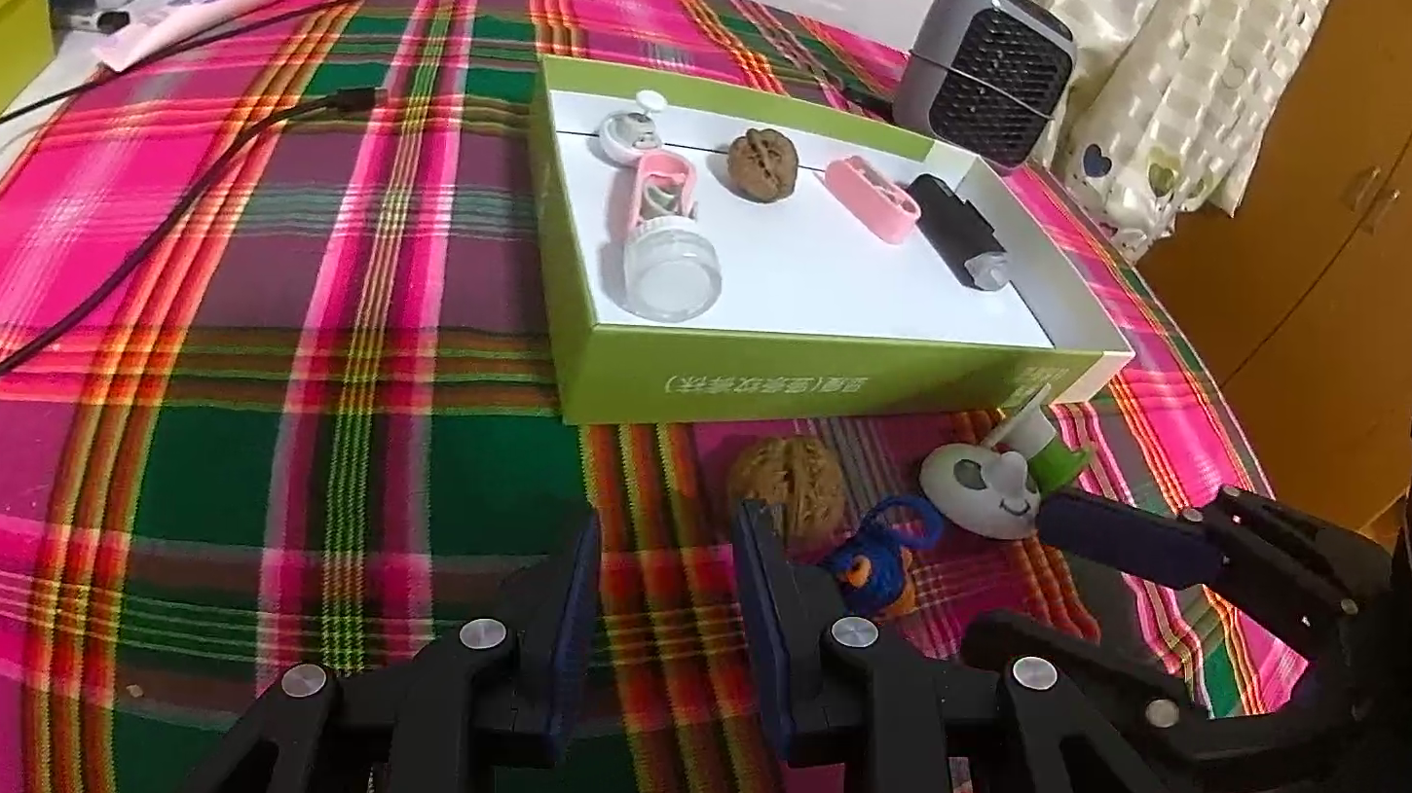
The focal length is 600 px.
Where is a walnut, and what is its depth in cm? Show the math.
Position in the image: (786, 484)
Opposite edges: (739, 452), (848, 519)
Size in pixels = sqrt((848 - 739)**2 + (519 - 452)**2) = 128 px
True size ~ 3.2 cm
Depth = focal length * true size / size in pixels = 600 * 3.2 / 128 = 15.0 cm
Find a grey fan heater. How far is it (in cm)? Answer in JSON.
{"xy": [986, 78], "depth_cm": 30.9}
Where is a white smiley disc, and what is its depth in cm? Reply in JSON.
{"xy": [978, 487], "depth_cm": 15.0}
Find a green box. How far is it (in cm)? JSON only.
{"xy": [820, 381], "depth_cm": 15.4}
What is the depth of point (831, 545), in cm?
14.1
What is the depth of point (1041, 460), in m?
0.167
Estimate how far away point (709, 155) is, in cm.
25.3
